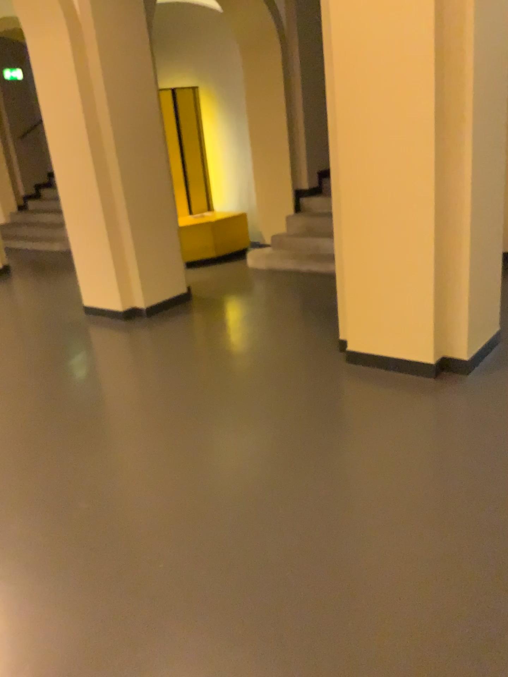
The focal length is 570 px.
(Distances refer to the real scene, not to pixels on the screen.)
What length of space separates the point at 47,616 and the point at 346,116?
2639 mm

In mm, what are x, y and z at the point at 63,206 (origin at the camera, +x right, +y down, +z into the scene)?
(-1614, -1065, 4863)

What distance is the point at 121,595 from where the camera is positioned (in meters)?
1.89

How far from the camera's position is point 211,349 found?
13.1 feet

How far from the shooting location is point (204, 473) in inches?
99.8

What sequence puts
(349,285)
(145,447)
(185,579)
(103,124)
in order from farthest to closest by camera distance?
(103,124)
(349,285)
(145,447)
(185,579)

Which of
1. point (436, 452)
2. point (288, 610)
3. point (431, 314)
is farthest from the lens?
point (431, 314)

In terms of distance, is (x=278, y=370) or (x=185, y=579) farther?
(x=278, y=370)

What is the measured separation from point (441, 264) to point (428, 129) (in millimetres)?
688

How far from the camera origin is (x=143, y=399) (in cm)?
332

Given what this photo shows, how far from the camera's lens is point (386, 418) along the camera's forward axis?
2828 millimetres

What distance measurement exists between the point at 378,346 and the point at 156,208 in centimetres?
235

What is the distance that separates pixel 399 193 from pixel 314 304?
1877mm

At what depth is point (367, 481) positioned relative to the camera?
234 centimetres

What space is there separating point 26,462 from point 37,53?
322 cm

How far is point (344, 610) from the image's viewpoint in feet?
5.72

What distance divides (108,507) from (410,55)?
248cm

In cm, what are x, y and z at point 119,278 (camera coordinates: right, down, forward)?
(-111, -44, 475)

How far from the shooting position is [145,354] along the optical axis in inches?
158

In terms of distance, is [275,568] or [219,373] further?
[219,373]

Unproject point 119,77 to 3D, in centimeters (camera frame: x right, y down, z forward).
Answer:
(-103, -195, 438)

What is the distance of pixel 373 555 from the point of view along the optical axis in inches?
76.7

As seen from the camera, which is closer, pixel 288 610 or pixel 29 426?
pixel 288 610
